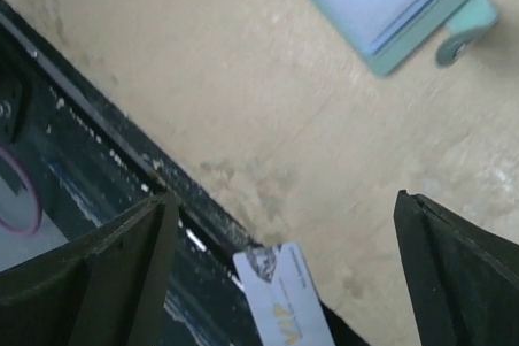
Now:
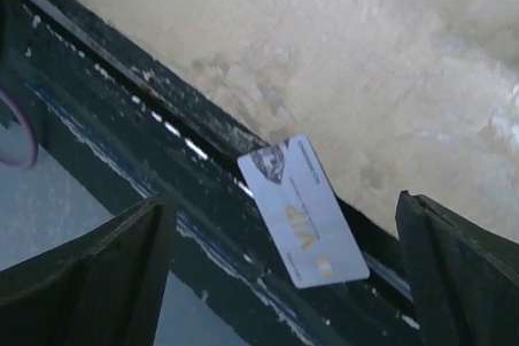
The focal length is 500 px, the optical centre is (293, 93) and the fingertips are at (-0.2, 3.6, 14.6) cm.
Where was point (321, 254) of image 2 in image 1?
out of view
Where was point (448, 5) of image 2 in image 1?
[426, 153]
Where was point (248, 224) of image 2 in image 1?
[237, 316]
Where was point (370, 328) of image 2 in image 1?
out of view
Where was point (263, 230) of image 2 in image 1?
[250, 323]
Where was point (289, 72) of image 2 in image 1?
[287, 186]
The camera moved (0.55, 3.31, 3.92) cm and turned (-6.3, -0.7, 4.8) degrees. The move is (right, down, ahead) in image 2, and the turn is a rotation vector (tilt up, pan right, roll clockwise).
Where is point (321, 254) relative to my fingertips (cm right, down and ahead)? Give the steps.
Match in image 1: out of view, so can't triangulate
Estimated depth ≈ 28.3 cm
Right of the camera = (x - centre x) * depth / focal length = (321 - 293) * 28.3 / 500 = 1.6 cm
Down from the camera = (y - centre y) * depth / focal length = (254 - 93) * 28.3 / 500 = 9.1 cm
From the fingertips = (right, down, depth) - fingertips = (1.6, 9.1, 28.3) - (-0.2, 3.6, 14.6) = (1.8, 5.5, 13.7) cm
Between the fingers? no
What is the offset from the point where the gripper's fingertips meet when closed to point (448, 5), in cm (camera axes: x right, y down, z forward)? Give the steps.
Match in image 1: (426, 153)
Lens distortion: small
Without the rotation = (426, 153) rotated by (6.3, 0.7, -4.8) degrees = (434, 86)
Disparity in y = 86 - 5 = 81 px
Pixels from centre = 86 - 93 = -7 px
Depth = (focal length * move down - pixels from centre * move ahead) / disparity = (500 * 3.31 - (-7) * 3.92) / 81 = (1655 - (-27.44)) / 81 = 1682.44 / 81 = 20.8 cm
Right of the camera = (x - centre x) * depth / focal length = (448 - 293) * 20.8 / 500 = 6.4 cm
Down from the camera = (y - centre y) * depth / focal length = (5 - 93) * 20.8 / 500 = -3.7 cm
From the fingertips = (right, down, depth) - fingertips = (6.4, -3.7, 20.8) - (-0.2, 3.6, 14.6) = (6.6, -7.3, 6.2) cm
Between the fingers? no
